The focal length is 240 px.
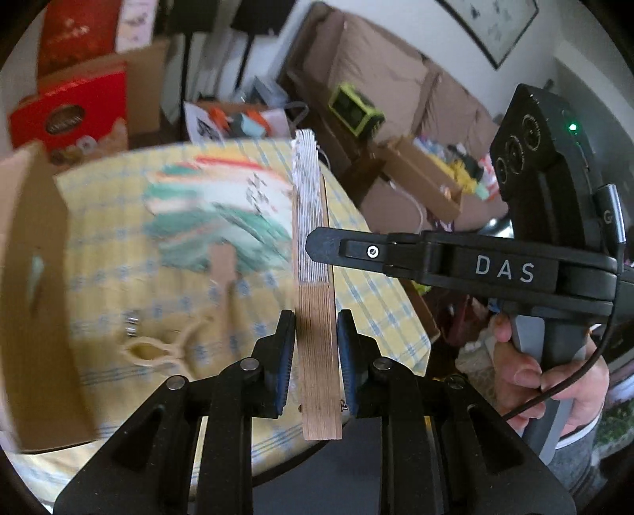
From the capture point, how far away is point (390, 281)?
31.2cm

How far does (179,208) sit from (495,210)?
65.20 inches

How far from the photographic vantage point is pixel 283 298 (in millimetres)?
244

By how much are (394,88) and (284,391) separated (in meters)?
1.077

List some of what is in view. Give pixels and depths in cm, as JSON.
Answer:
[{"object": "brown sofa", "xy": [396, 79], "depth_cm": 76.8}, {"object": "yellow checked tablecloth", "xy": [369, 317], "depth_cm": 27.1}, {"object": "open painted fan", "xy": [222, 210], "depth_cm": 26.9}, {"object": "folded wooden hand fan", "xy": [315, 277], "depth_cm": 12.7}]

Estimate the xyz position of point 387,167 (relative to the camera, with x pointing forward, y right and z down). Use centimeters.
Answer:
(83.3, 27.0, -32.7)

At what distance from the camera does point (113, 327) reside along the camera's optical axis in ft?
0.520

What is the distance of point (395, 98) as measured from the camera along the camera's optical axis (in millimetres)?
820

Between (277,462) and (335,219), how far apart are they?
0.980 ft

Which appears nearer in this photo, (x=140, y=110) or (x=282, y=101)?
(x=140, y=110)

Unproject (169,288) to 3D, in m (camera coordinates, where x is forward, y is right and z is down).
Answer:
(0.202, -0.137, 0.031)

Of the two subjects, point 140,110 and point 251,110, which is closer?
point 140,110

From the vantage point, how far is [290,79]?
84.3 centimetres

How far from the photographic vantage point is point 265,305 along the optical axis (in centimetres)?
23.3

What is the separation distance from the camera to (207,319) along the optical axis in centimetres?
20.4

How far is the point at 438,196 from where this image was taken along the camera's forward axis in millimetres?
780

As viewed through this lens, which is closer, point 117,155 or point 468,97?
point 117,155

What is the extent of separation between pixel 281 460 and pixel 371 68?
105.7 cm
